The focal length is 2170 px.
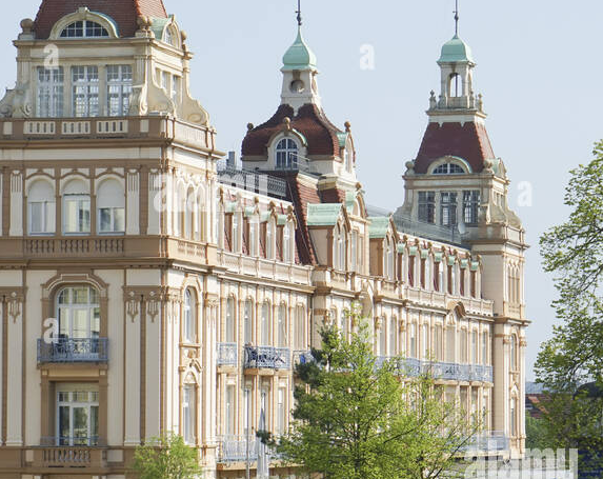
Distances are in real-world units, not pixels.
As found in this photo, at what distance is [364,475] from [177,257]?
11770 mm

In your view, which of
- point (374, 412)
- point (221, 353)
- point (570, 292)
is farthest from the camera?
point (221, 353)

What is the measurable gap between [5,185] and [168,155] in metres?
5.75

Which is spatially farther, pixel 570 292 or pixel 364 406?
pixel 364 406

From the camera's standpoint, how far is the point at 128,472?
234ft

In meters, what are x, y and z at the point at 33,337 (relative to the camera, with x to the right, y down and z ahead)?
(-9.03, 3.29, 72.87)

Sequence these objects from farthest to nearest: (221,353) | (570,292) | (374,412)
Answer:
1. (221,353)
2. (374,412)
3. (570,292)

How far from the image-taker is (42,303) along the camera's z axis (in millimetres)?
72820

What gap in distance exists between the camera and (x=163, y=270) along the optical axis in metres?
72.6

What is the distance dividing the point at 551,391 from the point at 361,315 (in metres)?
30.6

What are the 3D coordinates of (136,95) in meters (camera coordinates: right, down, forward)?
(-5.50, -4.80, 72.28)

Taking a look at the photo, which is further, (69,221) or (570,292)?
(69,221)

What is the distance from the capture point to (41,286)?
72.8 meters

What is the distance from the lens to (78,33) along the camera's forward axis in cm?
7270

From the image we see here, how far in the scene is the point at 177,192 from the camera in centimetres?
7364

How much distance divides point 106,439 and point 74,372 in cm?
251

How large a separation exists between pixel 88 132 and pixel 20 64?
11.2 feet

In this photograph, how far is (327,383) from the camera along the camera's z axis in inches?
2678

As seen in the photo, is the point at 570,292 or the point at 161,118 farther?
the point at 161,118

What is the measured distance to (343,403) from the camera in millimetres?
67540

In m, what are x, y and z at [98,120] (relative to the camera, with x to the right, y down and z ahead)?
(-6.76, -3.96, 72.23)

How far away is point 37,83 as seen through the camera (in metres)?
73.1

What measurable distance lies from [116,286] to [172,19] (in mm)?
9358
